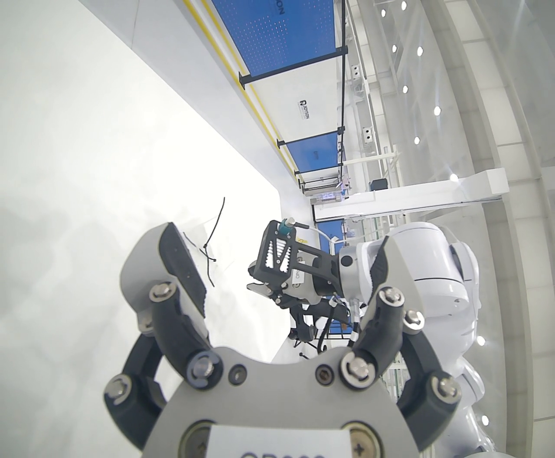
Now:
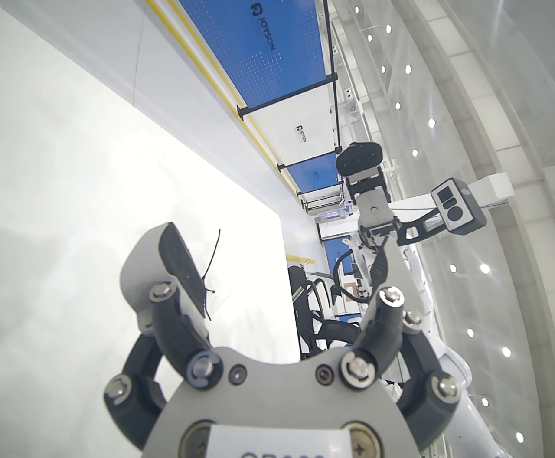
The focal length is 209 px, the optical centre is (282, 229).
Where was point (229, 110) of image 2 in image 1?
[230, 77]
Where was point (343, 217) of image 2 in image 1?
[338, 201]
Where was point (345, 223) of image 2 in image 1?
[340, 206]
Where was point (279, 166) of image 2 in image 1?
[279, 142]
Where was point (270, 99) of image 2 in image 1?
[275, 68]
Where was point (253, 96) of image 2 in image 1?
[257, 63]
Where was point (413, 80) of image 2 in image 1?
[423, 63]
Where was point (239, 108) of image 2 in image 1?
[241, 75]
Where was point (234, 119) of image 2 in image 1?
[235, 87]
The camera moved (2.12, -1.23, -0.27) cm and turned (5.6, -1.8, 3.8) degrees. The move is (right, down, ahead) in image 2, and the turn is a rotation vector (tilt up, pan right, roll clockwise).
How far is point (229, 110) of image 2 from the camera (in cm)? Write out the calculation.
Match in image 1: (230, 77)
Lens distortion: small
Corrected for the turn = (230, 77) rotated by (-5.6, 1.8, -3.8) degrees = (231, 110)
Shift in x = 231 - 229 = 2 px, too small to triangulate
Depth by eye ~ 217.2 cm
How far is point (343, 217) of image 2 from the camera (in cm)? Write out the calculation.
Match in image 1: (338, 201)
Lens distortion: small
Corrected for the turn = (338, 201) rotated by (-5.6, 1.8, -3.8) degrees = (343, 218)
Shift in y = 218 - 217 = 1 px, too small to triangulate
Depth by eye ~ 562.5 cm
